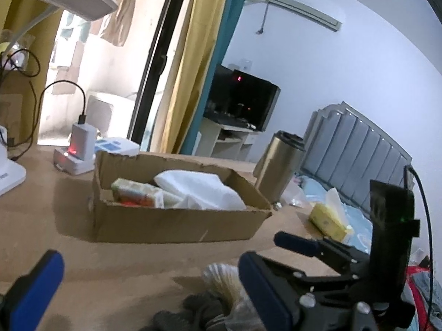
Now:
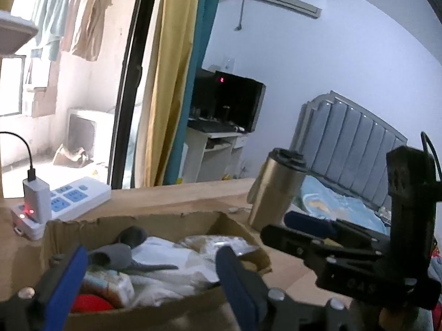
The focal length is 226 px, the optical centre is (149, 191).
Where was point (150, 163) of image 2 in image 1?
[166, 143]
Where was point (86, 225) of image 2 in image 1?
[127, 159]
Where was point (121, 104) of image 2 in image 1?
[143, 88]
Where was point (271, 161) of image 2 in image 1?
[275, 139]
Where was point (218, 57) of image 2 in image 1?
[237, 58]
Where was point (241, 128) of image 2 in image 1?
[253, 126]
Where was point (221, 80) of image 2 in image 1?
[238, 78]
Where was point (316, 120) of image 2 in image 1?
[325, 128]
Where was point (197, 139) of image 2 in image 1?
[211, 130]
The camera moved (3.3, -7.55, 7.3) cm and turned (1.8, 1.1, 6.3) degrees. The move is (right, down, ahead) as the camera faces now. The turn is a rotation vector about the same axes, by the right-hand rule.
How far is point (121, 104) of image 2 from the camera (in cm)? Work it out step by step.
In image 1: (143, 88)
Lens distortion: too large to triangulate
Depth by eye ≈ 115.7 cm
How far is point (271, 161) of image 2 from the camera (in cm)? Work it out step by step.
In image 1: (275, 139)
Lens distortion: too large to triangulate
Depth by eye ≈ 37.0 cm
